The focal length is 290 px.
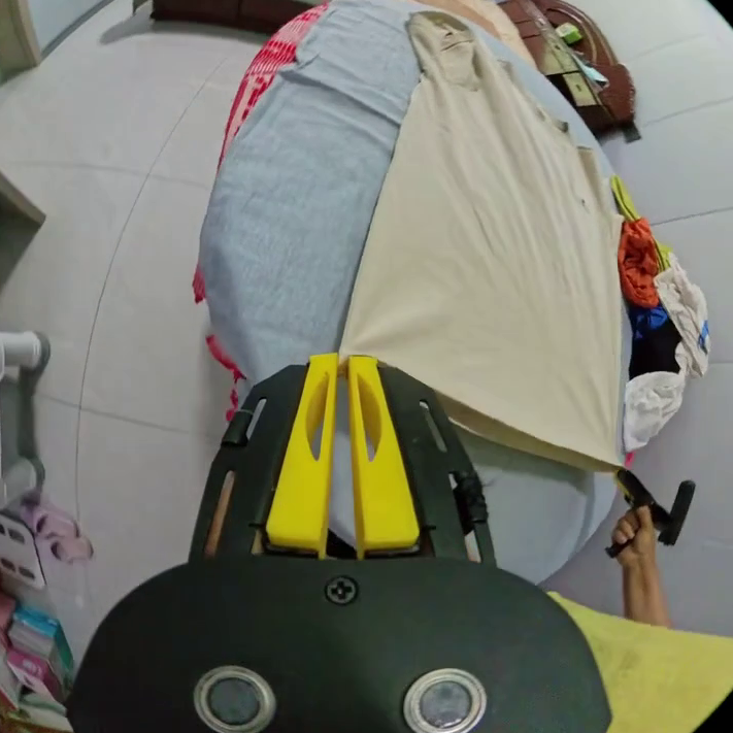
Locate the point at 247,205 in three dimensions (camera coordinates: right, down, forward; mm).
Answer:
(-101, -141, 217)

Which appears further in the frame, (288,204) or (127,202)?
(127,202)

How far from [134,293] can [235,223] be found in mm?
1036

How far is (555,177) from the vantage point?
1.541ft

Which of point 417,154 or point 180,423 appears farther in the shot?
point 180,423

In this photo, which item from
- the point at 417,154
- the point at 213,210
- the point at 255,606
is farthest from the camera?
the point at 417,154

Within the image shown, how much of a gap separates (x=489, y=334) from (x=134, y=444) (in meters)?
1.227

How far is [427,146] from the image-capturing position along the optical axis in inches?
12.03

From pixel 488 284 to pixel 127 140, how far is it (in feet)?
5.152

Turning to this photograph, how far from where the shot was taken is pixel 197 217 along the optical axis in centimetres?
96.7

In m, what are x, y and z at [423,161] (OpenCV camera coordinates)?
(0.074, -0.249, 0.302)

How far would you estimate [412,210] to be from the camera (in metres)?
0.293

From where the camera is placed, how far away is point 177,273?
95.2 cm

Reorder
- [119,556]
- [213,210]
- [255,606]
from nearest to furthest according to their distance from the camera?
[255,606]
[213,210]
[119,556]

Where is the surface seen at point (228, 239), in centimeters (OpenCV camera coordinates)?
(-11.4, -10.6, 21.2)

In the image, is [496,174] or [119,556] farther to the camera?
[119,556]

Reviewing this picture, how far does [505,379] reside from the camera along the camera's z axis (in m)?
0.353

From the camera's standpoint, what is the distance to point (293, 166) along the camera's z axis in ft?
0.769

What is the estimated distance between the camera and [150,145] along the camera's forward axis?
82.9 centimetres

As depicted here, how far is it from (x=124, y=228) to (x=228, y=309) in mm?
1158

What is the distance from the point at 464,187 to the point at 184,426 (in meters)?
1.149

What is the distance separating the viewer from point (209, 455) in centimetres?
99.5

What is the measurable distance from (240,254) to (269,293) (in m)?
0.042
